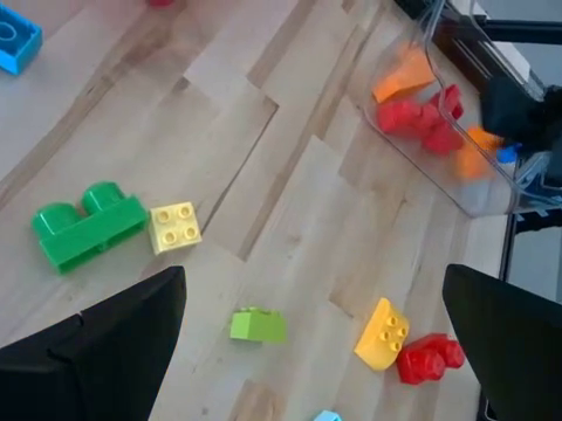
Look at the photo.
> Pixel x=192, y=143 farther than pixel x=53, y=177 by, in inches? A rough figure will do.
2 in
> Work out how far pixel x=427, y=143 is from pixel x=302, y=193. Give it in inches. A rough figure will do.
7 in
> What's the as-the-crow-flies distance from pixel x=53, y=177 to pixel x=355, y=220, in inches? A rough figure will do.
11 in
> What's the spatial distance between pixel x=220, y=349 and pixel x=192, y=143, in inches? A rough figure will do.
7 in
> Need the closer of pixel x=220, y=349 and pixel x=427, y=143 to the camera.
pixel x=220, y=349
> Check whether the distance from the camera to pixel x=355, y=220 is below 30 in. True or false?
true
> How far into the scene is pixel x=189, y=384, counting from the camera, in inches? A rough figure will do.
11 in
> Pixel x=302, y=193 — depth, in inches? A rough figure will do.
14 in
